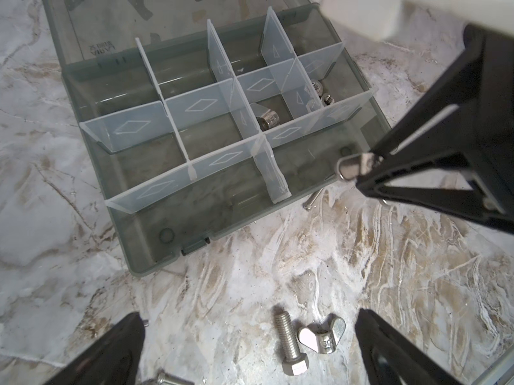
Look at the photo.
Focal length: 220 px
If the robot picked up the translucent grey plastic organiser box @ (132, 126), it would carry it to the thin screw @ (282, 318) by moving it to the right in the frame.
Looking at the image, the translucent grey plastic organiser box @ (132, 126) is positioned relative to the thin screw in this vertical direction: up.
